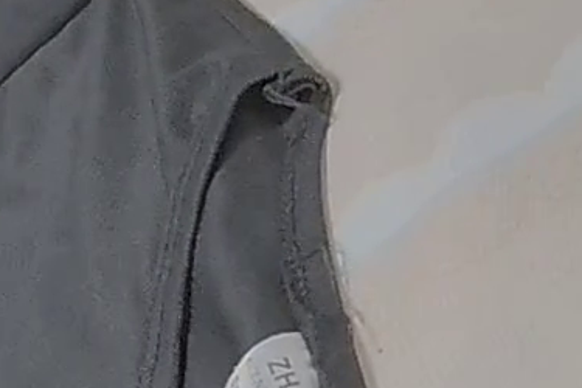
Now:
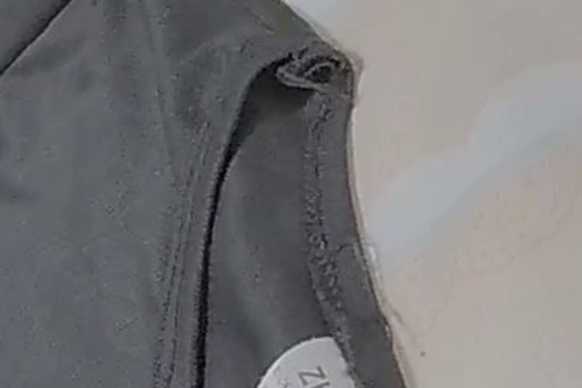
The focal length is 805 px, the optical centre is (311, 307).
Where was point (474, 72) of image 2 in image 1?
[438, 97]
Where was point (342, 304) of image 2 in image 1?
[309, 304]
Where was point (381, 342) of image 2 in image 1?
[343, 337]
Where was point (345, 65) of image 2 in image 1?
[324, 87]
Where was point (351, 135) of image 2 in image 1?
[326, 151]
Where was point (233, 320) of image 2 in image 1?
[212, 316]
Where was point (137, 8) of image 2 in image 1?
[137, 22]
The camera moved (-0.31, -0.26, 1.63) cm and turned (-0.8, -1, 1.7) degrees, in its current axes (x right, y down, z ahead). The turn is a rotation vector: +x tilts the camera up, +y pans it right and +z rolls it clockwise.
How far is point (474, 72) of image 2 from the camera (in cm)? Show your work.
Same point in image 1: (438, 97)
Lens distortion: too large to triangulate
Depth by eye ≈ 16.3 cm
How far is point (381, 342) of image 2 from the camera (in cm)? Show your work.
Same point in image 1: (343, 337)
Lens distortion: small
Corrected for the turn = (343, 337) rotated by (0.8, 1, -1.7) degrees = (358, 325)
Parallax in x = 358 − 381 = -23 px
Pixels from centre = 358 − 311 = 47 px
Depth = (focal length × move right − pixels from centre × move ahead) ÷ parallax = (805 × (-0.31) − 47 × 1.63) ÷ (-23) = (-249.55 − 76.61) ÷ (-23) = -326.16 ÷ (-23) = 14.2 cm
